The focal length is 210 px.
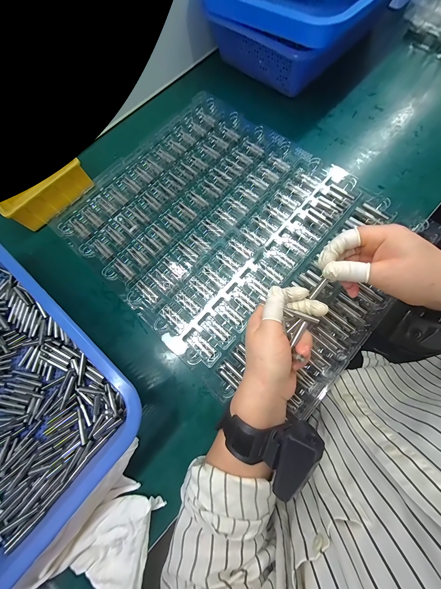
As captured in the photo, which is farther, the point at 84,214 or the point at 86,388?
the point at 84,214

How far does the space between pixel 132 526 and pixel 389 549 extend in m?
0.253

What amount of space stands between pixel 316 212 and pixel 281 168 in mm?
110

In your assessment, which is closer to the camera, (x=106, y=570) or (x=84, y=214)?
(x=106, y=570)

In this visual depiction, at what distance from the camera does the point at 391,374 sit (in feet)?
1.134

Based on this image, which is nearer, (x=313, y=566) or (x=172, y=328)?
(x=313, y=566)

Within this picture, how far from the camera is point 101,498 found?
246 mm

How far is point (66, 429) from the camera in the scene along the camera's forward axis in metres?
0.276

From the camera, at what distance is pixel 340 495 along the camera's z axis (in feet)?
0.675

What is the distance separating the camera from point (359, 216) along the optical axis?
0.335 meters

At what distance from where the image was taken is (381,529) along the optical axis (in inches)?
6.91

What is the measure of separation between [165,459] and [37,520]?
5.60 inches

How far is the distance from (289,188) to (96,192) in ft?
1.101

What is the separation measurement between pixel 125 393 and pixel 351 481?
0.829 ft

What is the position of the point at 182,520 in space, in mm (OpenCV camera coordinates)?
(-39, 231, 213)

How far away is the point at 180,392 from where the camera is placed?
29.1 centimetres

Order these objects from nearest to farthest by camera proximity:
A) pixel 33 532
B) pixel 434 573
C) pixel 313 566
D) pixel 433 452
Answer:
pixel 434 573
pixel 313 566
pixel 433 452
pixel 33 532

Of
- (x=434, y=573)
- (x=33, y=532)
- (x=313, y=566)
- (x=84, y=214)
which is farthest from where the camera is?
(x=84, y=214)

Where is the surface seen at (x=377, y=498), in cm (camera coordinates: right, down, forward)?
(14.8, 19.3, 19.7)

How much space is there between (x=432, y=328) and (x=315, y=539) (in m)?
0.231

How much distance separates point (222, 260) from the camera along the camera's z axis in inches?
12.98

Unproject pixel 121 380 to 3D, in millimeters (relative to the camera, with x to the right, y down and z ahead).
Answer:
(-104, 90, 218)

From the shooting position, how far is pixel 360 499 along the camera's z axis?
201mm
